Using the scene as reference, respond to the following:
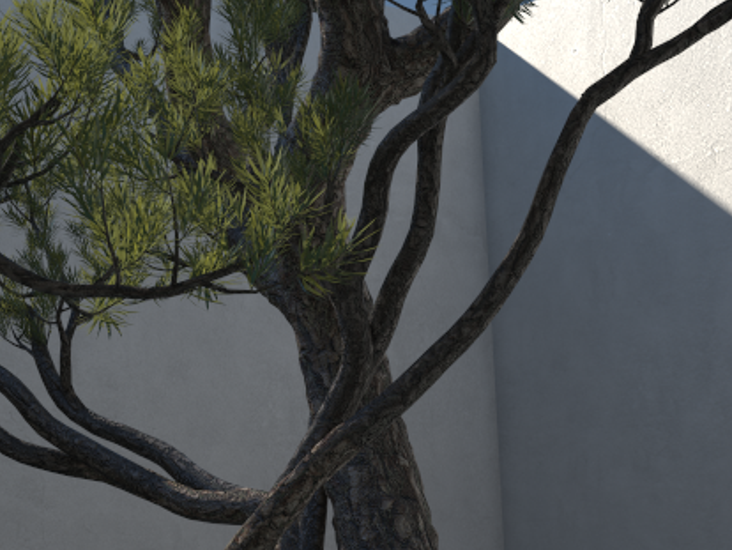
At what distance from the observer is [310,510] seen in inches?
82.1

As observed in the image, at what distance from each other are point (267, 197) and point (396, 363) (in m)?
5.01

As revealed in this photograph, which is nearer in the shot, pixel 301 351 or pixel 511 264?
pixel 511 264

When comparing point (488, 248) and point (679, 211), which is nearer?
point (679, 211)

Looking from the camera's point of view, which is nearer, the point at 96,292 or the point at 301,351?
the point at 96,292

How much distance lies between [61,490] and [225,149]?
326 cm

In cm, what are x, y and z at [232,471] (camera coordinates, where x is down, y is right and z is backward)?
(68, -47, -540)

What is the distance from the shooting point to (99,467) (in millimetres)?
2224

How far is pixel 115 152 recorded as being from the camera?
3.12ft

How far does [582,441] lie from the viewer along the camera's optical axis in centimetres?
592

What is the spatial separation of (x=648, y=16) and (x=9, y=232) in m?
3.77

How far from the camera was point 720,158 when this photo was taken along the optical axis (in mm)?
5521

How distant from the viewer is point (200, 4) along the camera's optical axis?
5.84 ft

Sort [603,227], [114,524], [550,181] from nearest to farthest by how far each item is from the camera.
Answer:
1. [550,181]
2. [114,524]
3. [603,227]

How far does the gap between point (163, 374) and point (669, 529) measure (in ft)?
6.21

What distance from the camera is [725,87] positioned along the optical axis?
5519 mm

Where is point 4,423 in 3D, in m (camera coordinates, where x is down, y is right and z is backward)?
(0.46, -1.14, -4.87)

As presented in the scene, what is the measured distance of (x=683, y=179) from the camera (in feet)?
18.5

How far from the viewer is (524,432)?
242 inches

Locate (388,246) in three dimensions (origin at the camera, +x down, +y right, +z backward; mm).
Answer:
(-104, 83, -6015)

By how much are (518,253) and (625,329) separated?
14.4 ft

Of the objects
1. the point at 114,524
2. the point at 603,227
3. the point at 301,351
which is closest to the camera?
the point at 301,351

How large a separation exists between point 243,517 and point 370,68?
0.64m
